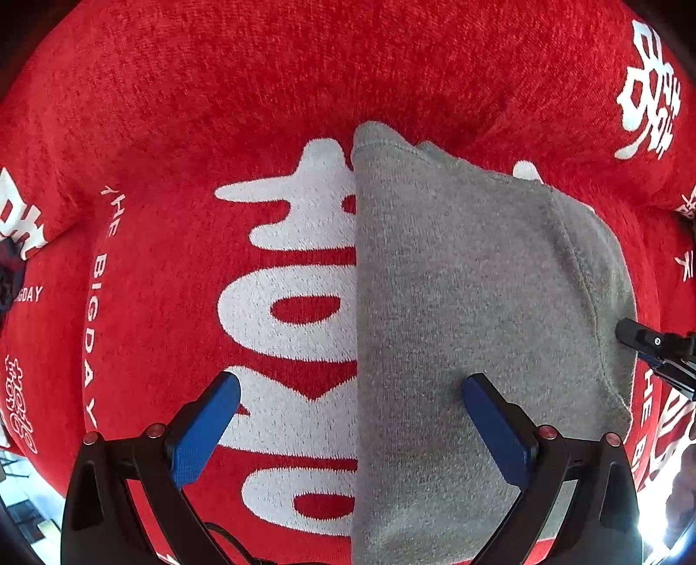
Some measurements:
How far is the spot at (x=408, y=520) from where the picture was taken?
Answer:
approximately 10.1 cm
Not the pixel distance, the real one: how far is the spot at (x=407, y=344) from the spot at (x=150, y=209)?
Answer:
approximately 27.8 cm
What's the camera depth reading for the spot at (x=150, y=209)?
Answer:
approximately 21.5 cm
